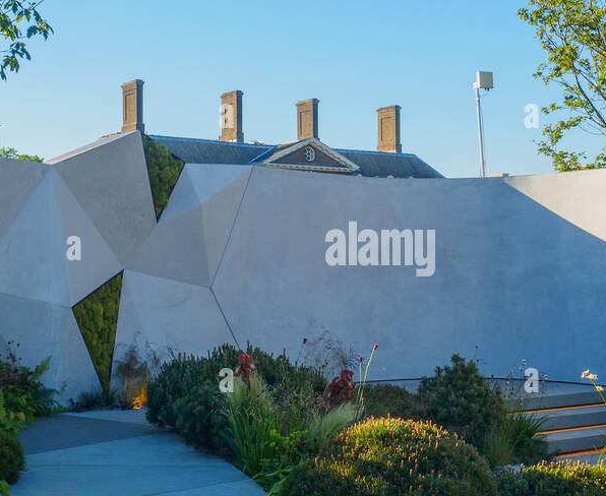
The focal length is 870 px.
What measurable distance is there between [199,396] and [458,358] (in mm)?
2344

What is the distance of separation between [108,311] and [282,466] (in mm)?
5257

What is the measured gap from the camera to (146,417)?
893cm

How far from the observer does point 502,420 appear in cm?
751

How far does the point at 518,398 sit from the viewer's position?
891 cm

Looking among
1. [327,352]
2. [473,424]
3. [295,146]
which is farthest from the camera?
[295,146]

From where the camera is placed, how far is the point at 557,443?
8209 mm

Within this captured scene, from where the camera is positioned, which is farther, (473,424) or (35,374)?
(35,374)

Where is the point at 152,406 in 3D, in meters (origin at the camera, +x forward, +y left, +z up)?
(8.67, 1.47, -1.56)

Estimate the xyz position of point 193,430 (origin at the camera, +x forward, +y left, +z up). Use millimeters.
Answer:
(7606, 935, -1587)

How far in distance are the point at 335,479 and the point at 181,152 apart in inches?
999

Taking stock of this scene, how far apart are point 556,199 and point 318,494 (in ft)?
25.8

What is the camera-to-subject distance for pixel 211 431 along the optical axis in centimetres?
748

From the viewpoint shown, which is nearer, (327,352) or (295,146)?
(327,352)

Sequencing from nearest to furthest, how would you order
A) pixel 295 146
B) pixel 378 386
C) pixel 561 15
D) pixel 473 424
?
1. pixel 473 424
2. pixel 378 386
3. pixel 561 15
4. pixel 295 146

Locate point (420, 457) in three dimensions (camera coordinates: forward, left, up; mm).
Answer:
(5109, -702, -1253)

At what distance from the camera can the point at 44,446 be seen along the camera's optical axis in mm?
7929

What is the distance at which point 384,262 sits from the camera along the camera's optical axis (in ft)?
40.7

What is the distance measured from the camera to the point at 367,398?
8391mm

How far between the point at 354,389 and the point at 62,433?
2.97m

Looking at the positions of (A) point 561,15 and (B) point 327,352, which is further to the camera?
(A) point 561,15

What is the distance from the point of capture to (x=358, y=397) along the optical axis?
25.4 feet

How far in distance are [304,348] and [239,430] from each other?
4786mm
